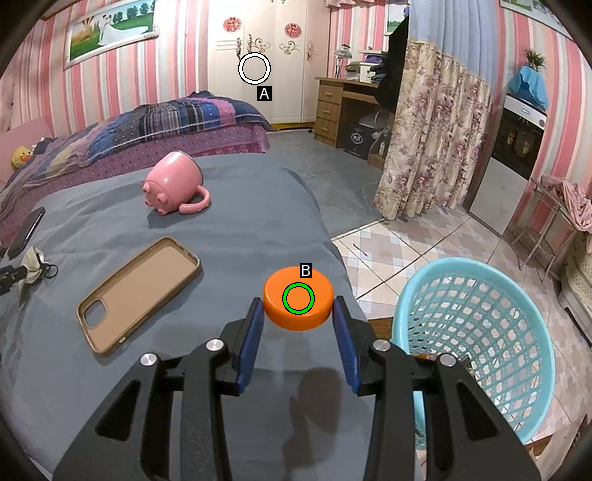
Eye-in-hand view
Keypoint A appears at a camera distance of 198.5 centimetres.
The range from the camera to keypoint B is 11.8 centimetres.
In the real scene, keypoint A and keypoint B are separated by 277.7 centimetres, point to point.
